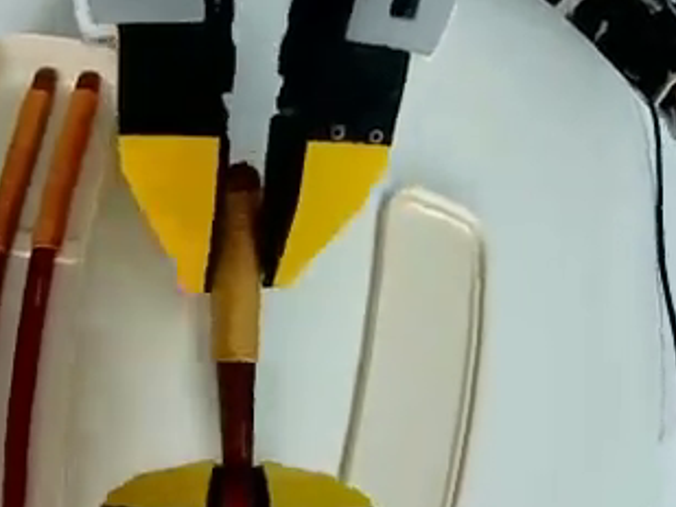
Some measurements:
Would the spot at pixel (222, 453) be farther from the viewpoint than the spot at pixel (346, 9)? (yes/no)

yes

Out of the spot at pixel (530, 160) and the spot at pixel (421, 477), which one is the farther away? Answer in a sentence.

That would be the spot at pixel (530, 160).

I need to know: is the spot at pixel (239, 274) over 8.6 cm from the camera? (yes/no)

yes

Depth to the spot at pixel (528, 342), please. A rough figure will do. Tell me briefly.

Around 21 cm.

